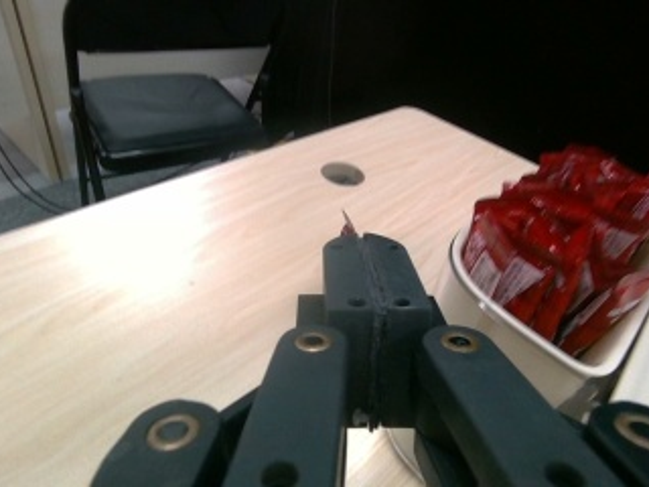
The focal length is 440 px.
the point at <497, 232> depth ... 17.1 centimeters
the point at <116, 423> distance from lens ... 24.5 centimeters
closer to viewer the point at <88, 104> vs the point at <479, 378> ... the point at <479, 378>
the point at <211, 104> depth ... 112.5 centimeters
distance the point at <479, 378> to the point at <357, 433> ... 22.1 centimeters
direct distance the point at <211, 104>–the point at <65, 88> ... 54.4 centimeters
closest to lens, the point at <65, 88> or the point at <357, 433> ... the point at <357, 433>
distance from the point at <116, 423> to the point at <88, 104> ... 98.6 centimeters
